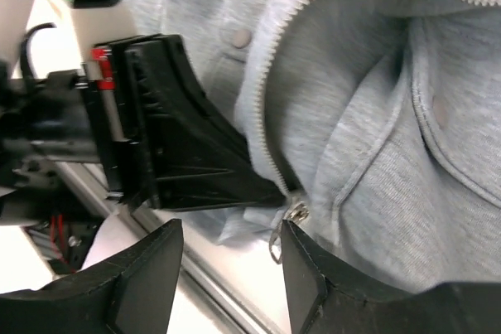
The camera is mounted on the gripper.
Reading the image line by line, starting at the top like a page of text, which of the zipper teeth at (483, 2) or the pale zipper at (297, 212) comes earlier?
the zipper teeth
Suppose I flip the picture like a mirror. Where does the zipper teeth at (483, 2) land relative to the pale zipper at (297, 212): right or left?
left
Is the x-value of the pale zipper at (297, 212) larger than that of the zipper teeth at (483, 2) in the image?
no
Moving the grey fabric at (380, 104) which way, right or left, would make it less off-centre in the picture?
left
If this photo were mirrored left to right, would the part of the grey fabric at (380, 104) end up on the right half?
no
